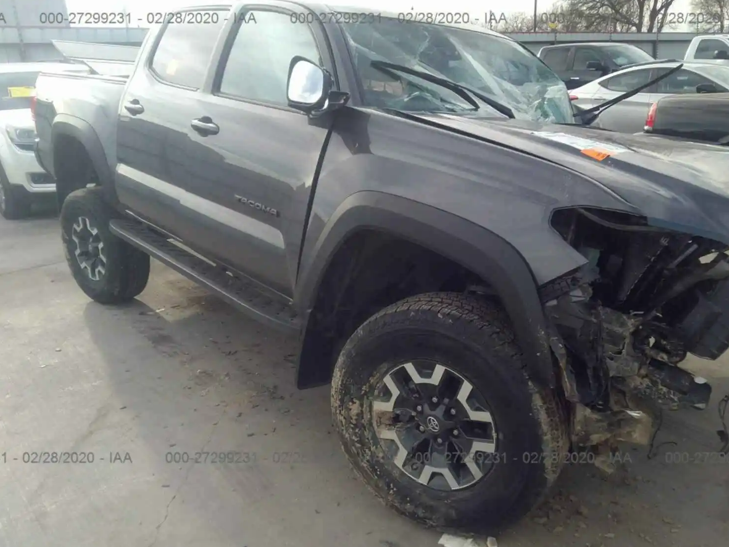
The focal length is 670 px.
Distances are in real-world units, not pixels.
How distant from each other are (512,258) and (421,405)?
69 cm

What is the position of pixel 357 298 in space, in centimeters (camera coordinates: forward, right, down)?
(283, -3, 11)

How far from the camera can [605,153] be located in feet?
7.68

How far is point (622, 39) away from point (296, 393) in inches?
897

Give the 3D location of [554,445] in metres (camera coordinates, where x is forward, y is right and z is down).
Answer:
(2.20, 0.63, 0.57)

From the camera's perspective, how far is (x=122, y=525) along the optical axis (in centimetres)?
268

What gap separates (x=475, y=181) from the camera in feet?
7.36

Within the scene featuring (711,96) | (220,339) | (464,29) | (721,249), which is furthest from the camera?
(711,96)

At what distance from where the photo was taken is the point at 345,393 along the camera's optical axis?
8.62 ft

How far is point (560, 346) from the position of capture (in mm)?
2070

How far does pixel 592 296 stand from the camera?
7.67 ft

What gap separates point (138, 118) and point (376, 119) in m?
1.98

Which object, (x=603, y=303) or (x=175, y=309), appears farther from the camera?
(x=175, y=309)

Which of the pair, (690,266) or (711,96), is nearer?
(690,266)

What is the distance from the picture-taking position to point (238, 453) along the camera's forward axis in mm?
3141

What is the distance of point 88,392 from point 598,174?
2938 millimetres

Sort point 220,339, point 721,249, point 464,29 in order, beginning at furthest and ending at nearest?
point 220,339
point 464,29
point 721,249

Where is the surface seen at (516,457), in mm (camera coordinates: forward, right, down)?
(2246, 515, 624)

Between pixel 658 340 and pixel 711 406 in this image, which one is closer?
pixel 658 340

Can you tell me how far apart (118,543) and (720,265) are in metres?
2.51

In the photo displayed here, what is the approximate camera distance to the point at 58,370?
4.02m

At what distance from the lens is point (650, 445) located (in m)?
2.93

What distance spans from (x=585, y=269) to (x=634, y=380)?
485mm
